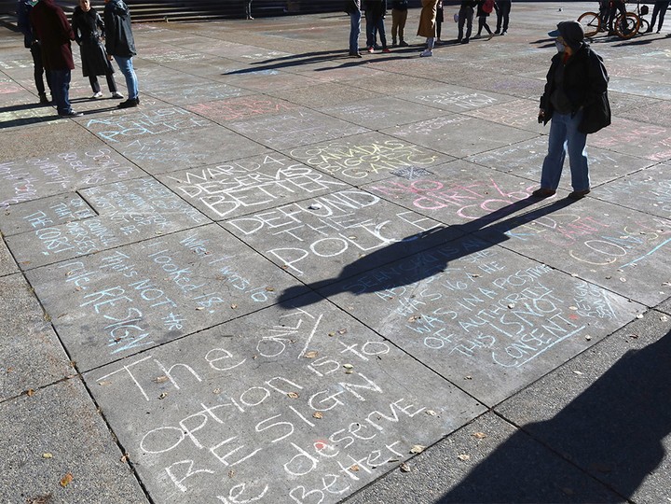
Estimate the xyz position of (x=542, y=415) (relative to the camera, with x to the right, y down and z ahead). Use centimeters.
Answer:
(122, 96, 373)

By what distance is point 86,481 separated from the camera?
3299 millimetres

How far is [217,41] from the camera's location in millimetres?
19203

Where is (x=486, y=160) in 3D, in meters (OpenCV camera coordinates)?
(1.95, -1.19, 8.19)

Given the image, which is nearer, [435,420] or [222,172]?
[435,420]

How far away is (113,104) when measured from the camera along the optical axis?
11.3 metres

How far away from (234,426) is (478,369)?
5.30 ft

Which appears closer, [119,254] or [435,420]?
[435,420]

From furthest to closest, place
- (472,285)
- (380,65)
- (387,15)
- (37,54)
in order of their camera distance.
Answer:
(387,15), (380,65), (37,54), (472,285)

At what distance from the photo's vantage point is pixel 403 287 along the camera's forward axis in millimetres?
5145

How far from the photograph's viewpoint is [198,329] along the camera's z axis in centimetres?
460

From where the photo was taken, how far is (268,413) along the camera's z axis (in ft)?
12.4

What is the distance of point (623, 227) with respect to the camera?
613 cm

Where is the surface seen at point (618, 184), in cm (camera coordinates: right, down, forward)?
(324, -77, 724)

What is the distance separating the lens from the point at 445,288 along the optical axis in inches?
202

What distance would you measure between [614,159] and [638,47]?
38.2ft

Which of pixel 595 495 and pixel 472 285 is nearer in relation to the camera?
pixel 595 495

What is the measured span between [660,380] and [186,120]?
26.6 feet

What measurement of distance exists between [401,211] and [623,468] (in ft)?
12.2

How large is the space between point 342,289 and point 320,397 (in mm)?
1362

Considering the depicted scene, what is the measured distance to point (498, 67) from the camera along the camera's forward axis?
47.9 feet

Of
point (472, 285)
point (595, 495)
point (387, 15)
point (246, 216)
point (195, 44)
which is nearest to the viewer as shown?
point (595, 495)

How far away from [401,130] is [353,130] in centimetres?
72
